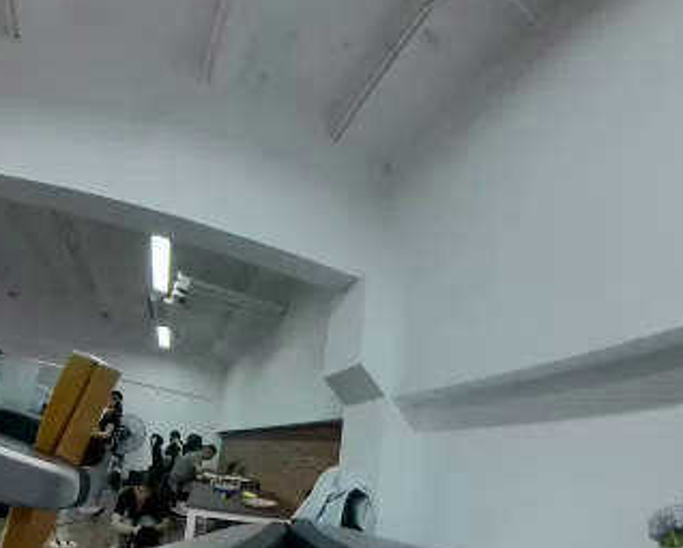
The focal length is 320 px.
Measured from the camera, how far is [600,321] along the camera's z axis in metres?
0.82

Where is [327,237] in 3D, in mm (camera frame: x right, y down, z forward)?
(-79, -213, 1925)

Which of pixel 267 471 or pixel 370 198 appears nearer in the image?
pixel 370 198

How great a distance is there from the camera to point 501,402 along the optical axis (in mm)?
1153

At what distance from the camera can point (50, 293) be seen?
4321 millimetres

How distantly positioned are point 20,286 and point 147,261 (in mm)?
2990

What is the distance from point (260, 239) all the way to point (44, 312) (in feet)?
16.95

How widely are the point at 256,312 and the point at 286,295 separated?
17.41 inches

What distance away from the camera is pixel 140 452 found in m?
3.82

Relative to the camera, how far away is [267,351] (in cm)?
402.8

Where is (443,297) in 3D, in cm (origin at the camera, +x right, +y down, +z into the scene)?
(46.5, 9.7, 147.9)

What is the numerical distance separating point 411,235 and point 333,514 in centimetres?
151.2

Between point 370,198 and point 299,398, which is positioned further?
point 299,398

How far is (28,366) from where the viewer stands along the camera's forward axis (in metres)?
2.97

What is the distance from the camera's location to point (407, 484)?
1330 millimetres

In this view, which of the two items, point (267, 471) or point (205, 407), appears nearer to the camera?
point (267, 471)

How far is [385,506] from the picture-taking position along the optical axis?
1.24m

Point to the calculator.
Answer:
(71, 411)
